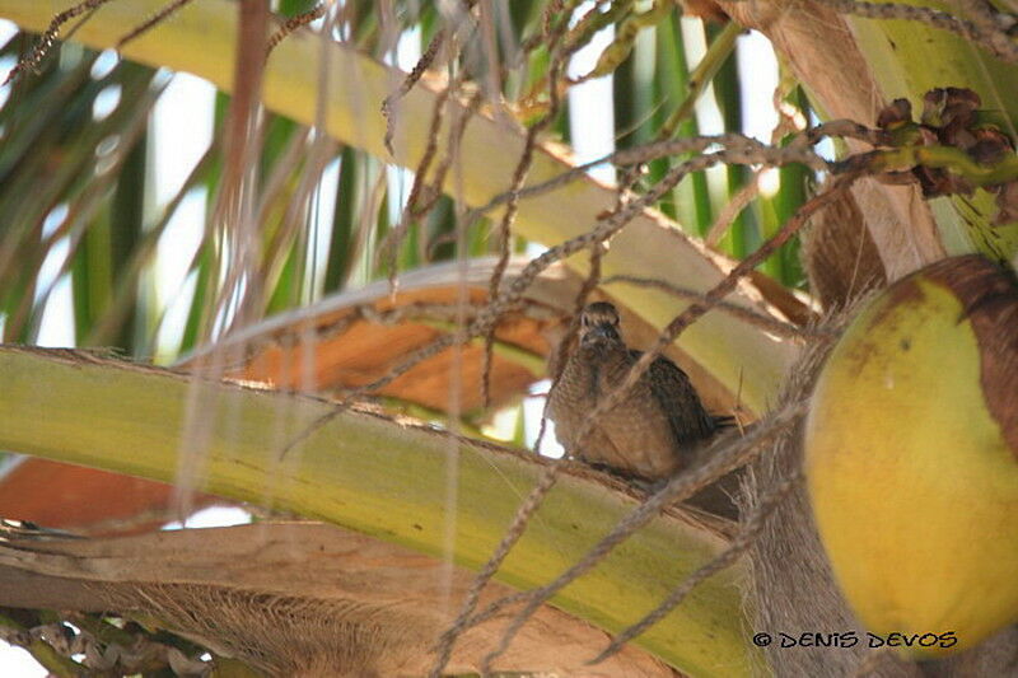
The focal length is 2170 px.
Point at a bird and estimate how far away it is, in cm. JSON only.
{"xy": [639, 415], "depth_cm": 153.0}
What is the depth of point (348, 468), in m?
1.02
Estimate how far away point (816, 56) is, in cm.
90.0
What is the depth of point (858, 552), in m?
0.80
